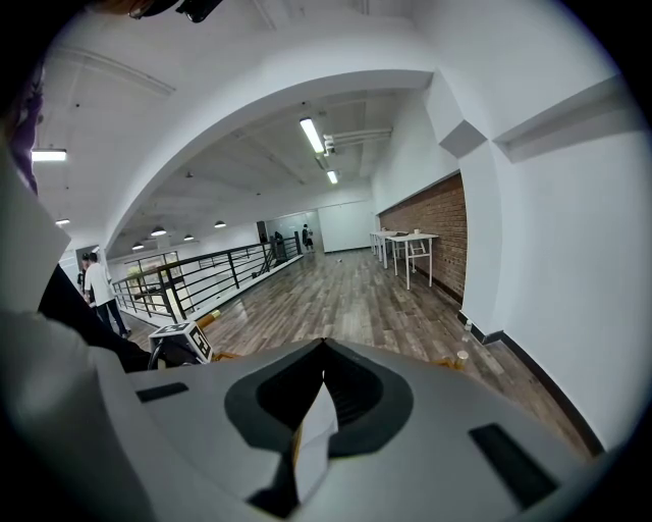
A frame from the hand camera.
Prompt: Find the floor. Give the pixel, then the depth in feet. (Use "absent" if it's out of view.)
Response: (346, 297), 7 ft

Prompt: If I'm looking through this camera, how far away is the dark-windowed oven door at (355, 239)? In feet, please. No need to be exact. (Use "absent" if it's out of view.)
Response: absent

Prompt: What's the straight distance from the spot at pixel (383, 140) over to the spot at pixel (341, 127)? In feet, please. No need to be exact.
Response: 3 ft

